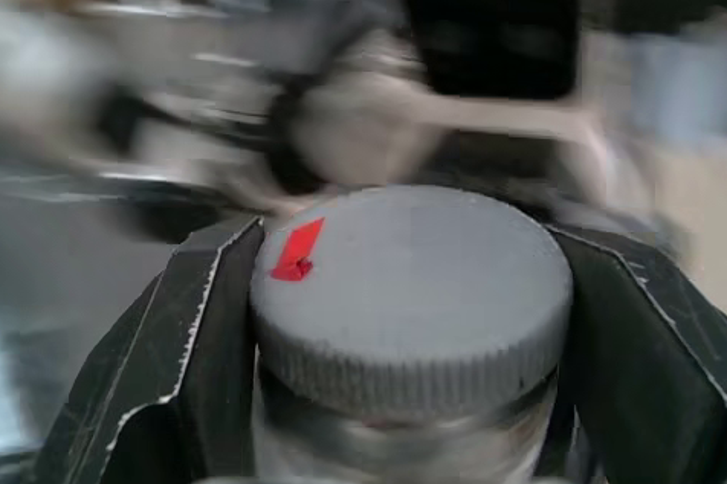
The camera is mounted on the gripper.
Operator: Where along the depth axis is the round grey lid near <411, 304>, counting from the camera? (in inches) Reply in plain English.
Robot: The estimated depth of the round grey lid near <411, 304> from the camera is 3.2 in.
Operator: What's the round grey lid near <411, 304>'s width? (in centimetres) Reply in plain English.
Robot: The span of the round grey lid near <411, 304> from edge to edge is 4.2 cm.
